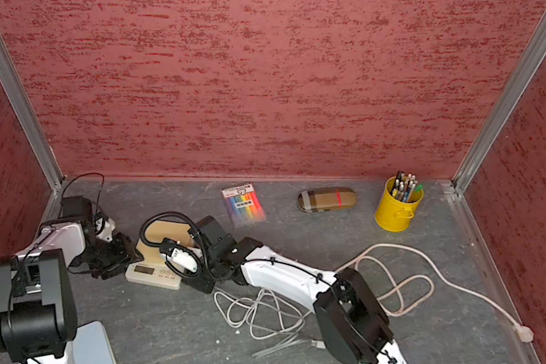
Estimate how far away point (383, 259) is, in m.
1.065
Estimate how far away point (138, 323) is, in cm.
94.8
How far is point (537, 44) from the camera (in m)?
0.921
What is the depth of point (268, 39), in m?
0.929
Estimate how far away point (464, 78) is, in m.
1.014
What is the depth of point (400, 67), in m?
0.986
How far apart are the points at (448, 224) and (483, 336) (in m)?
0.322
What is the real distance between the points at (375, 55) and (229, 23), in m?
0.338
